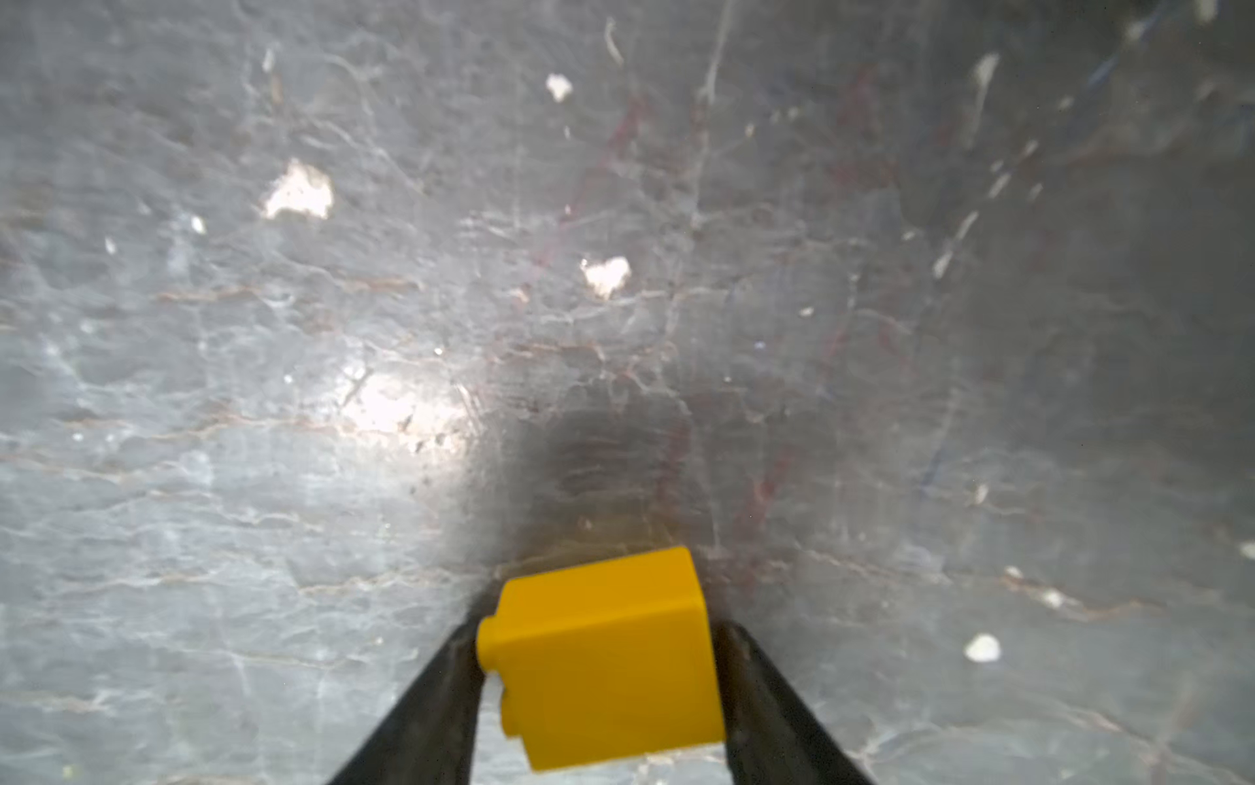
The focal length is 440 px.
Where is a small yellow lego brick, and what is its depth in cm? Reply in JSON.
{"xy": [595, 642], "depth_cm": 8.0}
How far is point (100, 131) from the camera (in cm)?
6.9
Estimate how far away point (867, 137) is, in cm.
7.0
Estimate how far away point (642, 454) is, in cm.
8.4
